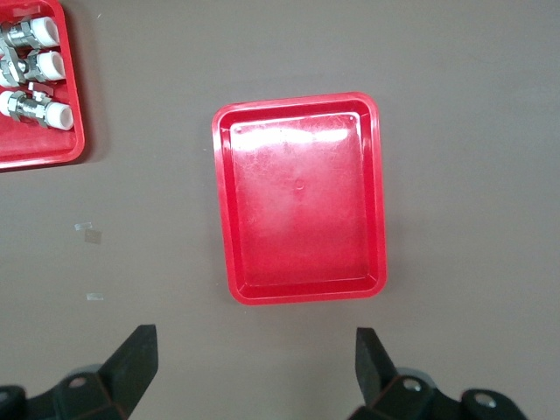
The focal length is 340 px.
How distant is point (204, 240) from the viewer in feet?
1.944

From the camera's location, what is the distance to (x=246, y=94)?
0.559 m

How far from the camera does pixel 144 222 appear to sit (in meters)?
0.594

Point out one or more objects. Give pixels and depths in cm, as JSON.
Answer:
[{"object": "plain red tray", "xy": [301, 201], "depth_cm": 57.6}]

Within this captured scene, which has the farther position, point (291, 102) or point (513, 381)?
point (513, 381)

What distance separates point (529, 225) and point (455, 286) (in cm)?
15.9

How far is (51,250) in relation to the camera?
608mm

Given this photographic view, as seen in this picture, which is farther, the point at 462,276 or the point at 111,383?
the point at 462,276

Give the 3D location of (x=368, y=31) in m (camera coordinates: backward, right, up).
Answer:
(-0.538, 0.139, 0.289)

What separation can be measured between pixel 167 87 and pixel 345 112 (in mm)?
298

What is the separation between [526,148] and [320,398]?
559 millimetres

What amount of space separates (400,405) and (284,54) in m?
0.550

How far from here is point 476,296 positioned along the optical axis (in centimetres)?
58.1

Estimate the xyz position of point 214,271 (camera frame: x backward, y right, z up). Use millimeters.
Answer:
(-598, -119, -106)

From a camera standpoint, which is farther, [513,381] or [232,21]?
[513,381]

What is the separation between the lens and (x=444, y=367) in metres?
0.599

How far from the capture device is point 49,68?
52.6cm

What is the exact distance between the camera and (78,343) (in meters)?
0.627
